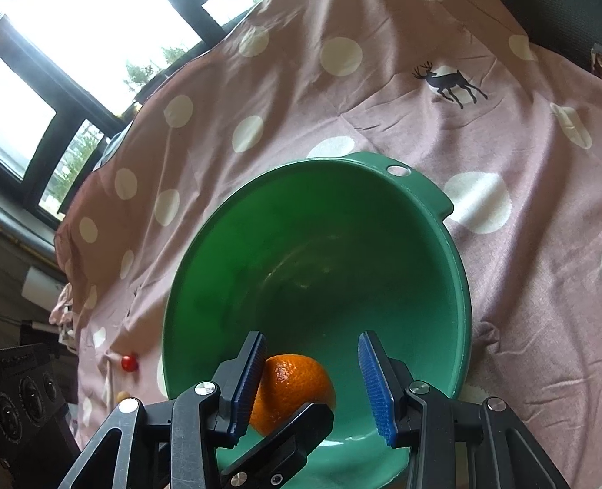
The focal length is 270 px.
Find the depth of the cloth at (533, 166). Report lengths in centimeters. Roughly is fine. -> 17
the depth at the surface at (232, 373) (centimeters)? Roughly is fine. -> 8
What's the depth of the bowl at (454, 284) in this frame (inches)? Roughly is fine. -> 4
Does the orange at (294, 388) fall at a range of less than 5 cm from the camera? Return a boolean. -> False
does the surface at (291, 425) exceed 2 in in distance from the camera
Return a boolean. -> True
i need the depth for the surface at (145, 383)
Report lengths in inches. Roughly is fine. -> 12
